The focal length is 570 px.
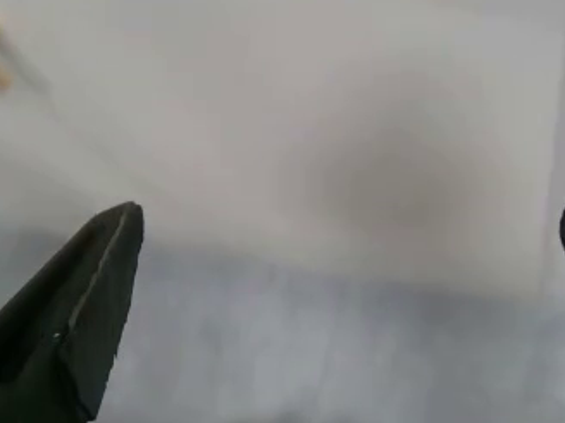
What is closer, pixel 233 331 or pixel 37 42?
pixel 37 42

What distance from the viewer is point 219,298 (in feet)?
2.90

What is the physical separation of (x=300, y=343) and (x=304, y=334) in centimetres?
1.3

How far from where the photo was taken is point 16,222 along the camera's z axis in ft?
2.70

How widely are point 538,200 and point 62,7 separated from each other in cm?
30.0

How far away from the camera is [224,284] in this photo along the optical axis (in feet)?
2.91

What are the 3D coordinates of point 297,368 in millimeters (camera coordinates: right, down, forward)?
(22, 226, 800)

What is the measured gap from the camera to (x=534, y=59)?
0.791ft

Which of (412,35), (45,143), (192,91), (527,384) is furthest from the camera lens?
(527,384)

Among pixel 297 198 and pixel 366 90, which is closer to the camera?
pixel 366 90

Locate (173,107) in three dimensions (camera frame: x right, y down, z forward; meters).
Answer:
(-0.070, -0.067, 0.370)

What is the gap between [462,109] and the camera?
0.29m

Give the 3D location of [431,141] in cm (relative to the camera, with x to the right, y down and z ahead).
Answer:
(8.7, -4.1, 32.5)

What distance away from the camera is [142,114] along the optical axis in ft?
1.28

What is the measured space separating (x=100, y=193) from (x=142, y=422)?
17.54 inches

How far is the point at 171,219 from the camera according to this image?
59.5cm

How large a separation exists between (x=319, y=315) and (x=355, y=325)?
0.06 metres

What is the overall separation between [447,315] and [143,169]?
17.91 inches

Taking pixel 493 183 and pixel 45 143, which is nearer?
pixel 493 183

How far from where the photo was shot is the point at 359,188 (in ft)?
1.34

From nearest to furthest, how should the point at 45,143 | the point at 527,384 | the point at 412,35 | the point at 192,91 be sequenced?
the point at 412,35 < the point at 192,91 < the point at 45,143 < the point at 527,384

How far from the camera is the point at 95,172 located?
1.709 ft

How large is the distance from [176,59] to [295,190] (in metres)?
0.16
